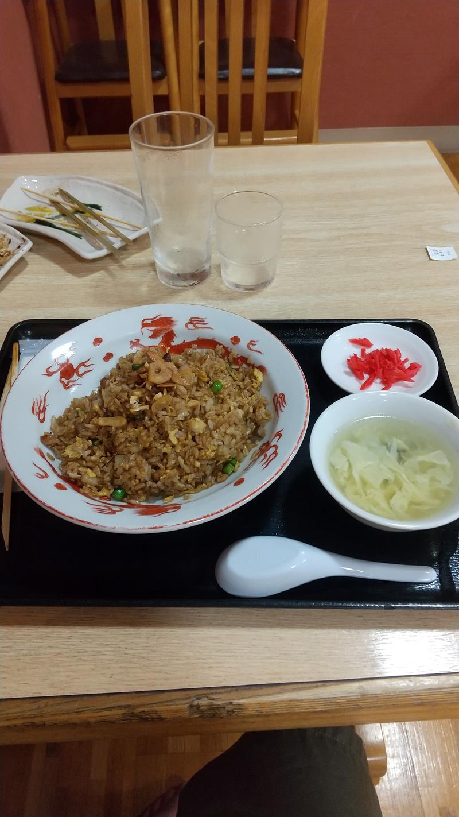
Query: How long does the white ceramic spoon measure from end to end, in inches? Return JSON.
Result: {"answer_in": 5.3}
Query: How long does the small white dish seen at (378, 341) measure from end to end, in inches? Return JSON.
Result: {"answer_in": 3.9}
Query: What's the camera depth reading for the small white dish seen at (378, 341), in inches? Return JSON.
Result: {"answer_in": 22.4}
